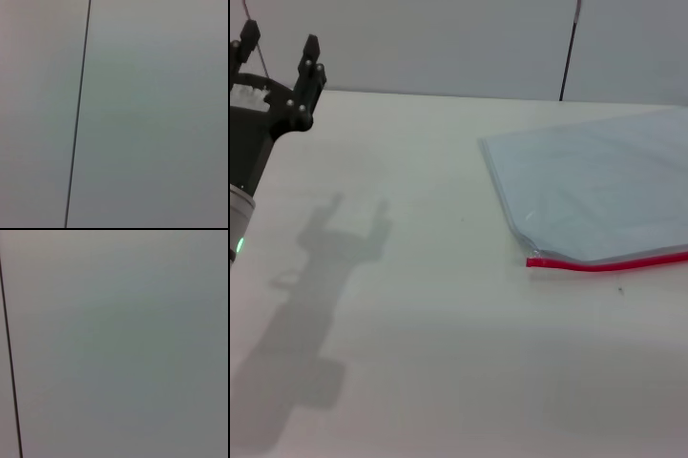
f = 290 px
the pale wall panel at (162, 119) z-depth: 42.2cm
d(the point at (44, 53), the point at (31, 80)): 5.2cm
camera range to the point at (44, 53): 48.9cm
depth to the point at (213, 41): 44.3cm
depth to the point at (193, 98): 42.2cm
